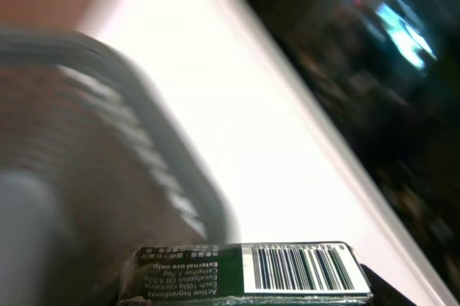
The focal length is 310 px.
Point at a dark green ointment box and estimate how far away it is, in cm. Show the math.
Pixel: (210, 294)
Edge pixels: (120, 294), (371, 294)
Size in pixels = 371 - 120 = 251 px
Physical size ≈ 5.5 cm
Distance = focal length * physical size / size in pixels = 310 * 5.5 / 251 = 6.8 cm
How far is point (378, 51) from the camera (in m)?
2.22
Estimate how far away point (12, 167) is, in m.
0.46
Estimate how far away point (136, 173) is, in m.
0.41
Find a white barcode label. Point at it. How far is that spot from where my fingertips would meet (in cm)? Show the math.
Where the fingertips would meet: at (236, 284), depth ≈ 9.5 cm
White barcode label: at (287, 268), depth ≈ 7.4 cm
Forward = object depth - fingertip depth = 7.4 - 9.5 = -2.1 cm
Right of the fingertips ≈ 1.2 cm
Down from the fingertips ≈ -1.1 cm
Straight-line distance = sqrt(forward^2 + right^2 + down^2) = sqrt((-2.1)^2 + 1.2^2 + (-1.1)^2) = 2.7 cm
